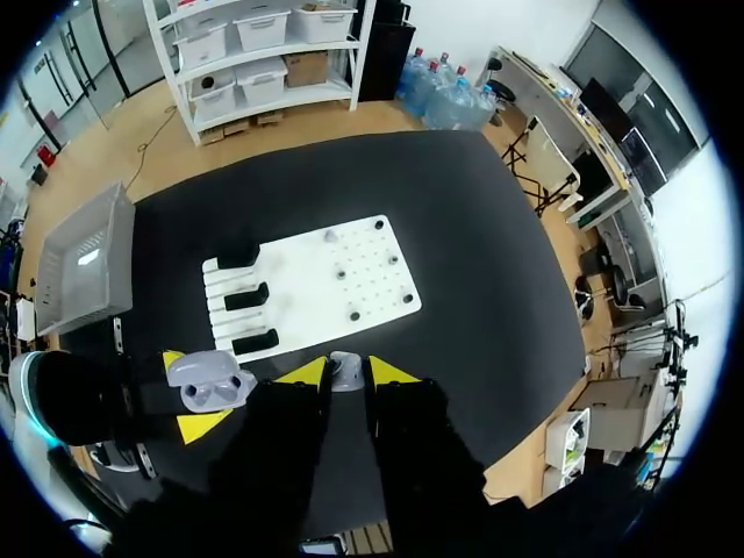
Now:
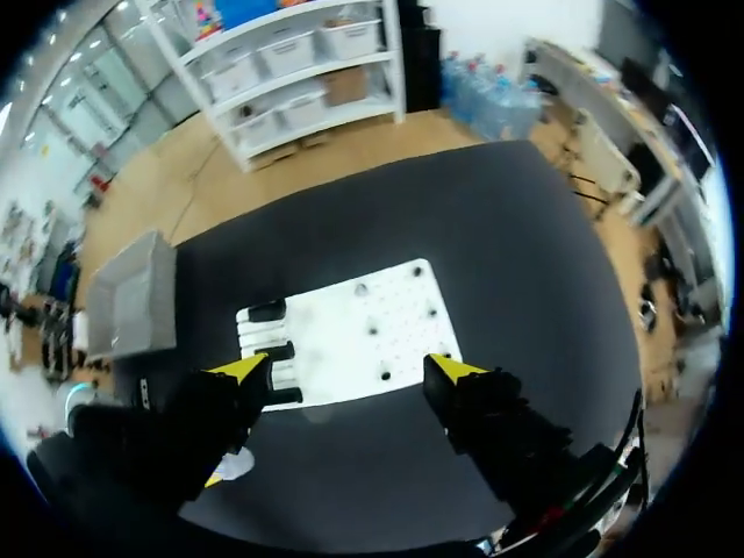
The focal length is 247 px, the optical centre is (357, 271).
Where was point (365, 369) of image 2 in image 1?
[335, 310]
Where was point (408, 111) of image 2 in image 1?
[361, 100]
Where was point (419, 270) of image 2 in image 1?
[380, 223]
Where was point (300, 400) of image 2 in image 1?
[275, 343]
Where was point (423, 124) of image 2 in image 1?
[375, 114]
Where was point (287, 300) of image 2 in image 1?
[260, 246]
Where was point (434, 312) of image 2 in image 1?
[395, 258]
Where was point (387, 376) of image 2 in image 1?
[356, 316]
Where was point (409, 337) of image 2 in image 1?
[373, 281]
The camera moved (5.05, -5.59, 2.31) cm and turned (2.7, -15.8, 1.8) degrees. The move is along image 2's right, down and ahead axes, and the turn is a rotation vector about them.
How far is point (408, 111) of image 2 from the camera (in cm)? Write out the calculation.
Match in image 1: (361, 100)
Lens distortion: too large to triangulate
Estimated depth ≈ 152.4 cm
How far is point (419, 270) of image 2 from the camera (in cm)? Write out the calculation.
Match in image 1: (380, 223)
Lens distortion: small
With the camera's turn undone = (380, 223) rotated by (-2.7, 15.8, -1.8) degrees = (450, 230)
Parallax in y = 230 − 270 = -40 px
Pixels from centre = 230 − 271 = -41 px
Depth = (focal length × move down − pixels from centre × move ahead) / parallax = (247 × (-5.59) − (-41) × 2.31) / (-40) = (-1380.73 − (-94.71)) / (-40) = -1286.02 / (-40) = 32.2 cm
